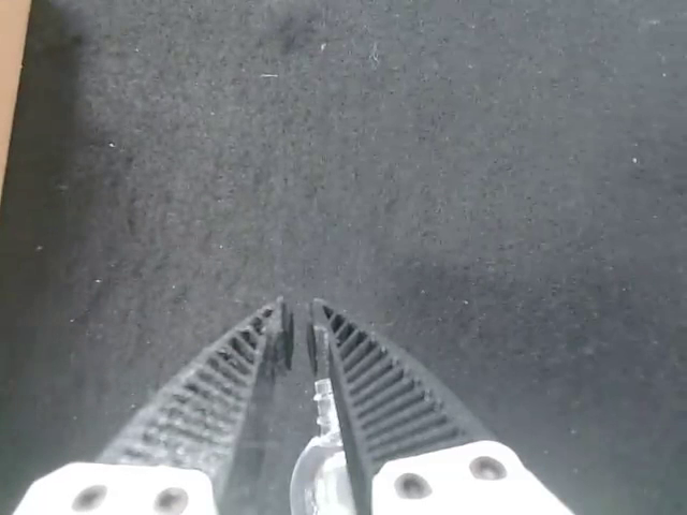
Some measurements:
closest between point (242,163) and point (147,499):
point (147,499)
camera depth of point (468,274):
17.5 cm
lens-to-point (75,104) distance:
20.2 cm
point (468,219) ↔ point (242,163) distance:
8.9 cm
point (148,111) depth value:
19.8 cm
point (22,391) z-depth:
18.1 cm
Euclidean point (75,104)–point (147,499):
18.1 cm
measured depth of point (468,219):
17.9 cm
